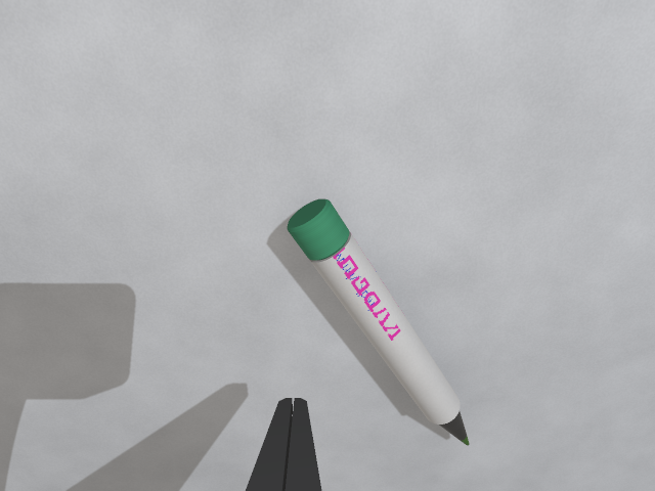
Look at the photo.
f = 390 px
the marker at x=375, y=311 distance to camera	135 mm
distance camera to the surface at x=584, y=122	123 mm
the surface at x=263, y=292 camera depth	150 mm
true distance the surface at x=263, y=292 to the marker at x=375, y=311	44 mm
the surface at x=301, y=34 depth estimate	108 mm
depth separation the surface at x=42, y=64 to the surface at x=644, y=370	68 mm
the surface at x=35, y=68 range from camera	110 mm
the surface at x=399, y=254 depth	144 mm
